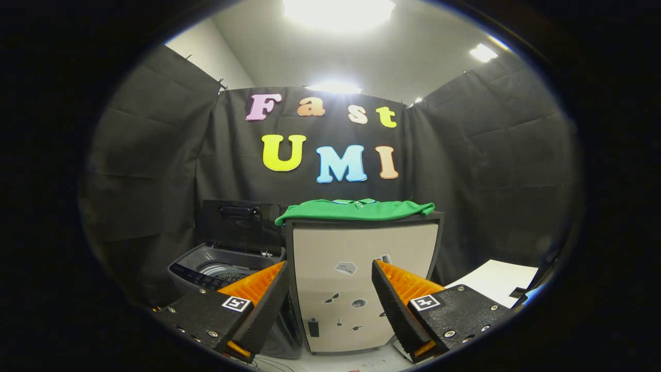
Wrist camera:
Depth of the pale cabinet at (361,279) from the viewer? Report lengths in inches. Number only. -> 13.8
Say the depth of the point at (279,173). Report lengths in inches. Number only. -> 43.5
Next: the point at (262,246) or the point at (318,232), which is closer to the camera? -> point at (318,232)
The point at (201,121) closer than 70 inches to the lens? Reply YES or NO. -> YES
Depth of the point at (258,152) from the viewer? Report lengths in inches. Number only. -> 42.4
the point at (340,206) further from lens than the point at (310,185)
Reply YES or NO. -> NO
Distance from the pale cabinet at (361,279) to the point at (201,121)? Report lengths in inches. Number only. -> 57.1
